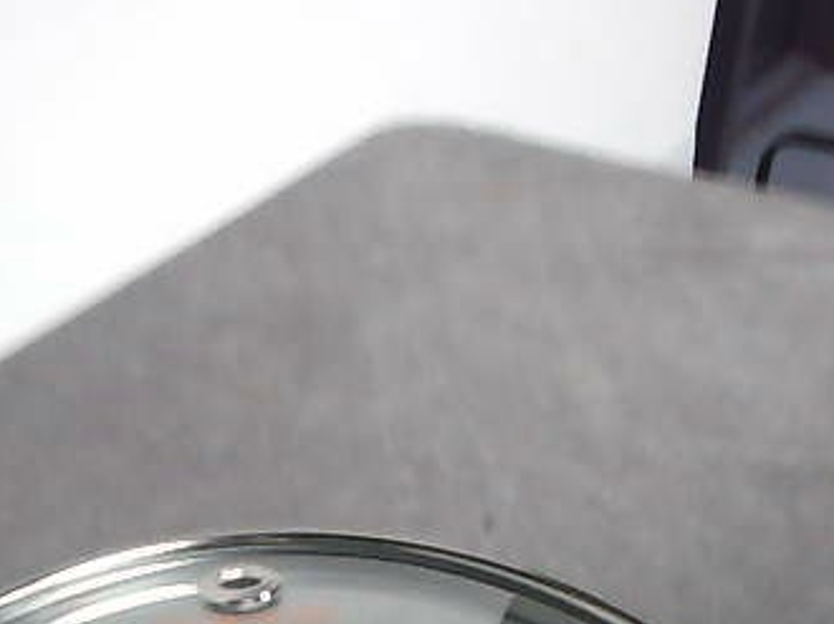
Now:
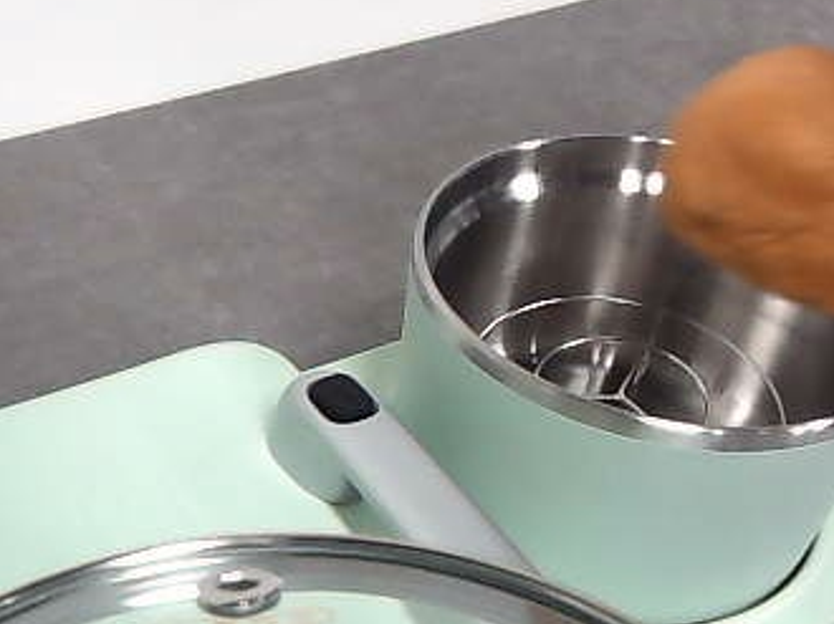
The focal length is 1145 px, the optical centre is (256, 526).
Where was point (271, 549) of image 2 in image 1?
moved
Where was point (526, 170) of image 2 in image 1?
out of view
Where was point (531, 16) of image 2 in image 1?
[60, 328]
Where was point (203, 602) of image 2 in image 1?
moved
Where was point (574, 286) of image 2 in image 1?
out of view
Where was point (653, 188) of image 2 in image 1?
out of view
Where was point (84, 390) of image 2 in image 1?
out of view
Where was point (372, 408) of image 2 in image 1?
out of view
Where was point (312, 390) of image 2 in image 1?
out of view
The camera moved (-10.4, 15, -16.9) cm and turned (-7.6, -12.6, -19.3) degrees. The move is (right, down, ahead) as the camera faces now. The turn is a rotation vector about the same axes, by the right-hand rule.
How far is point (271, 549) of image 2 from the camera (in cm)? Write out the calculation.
In image 1: it moved, so can't triangulate
Estimated depth ≈ 19.2 cm
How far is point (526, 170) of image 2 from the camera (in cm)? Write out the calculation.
In image 1: out of view, so can't triangulate
Estimated depth ≈ 40.0 cm
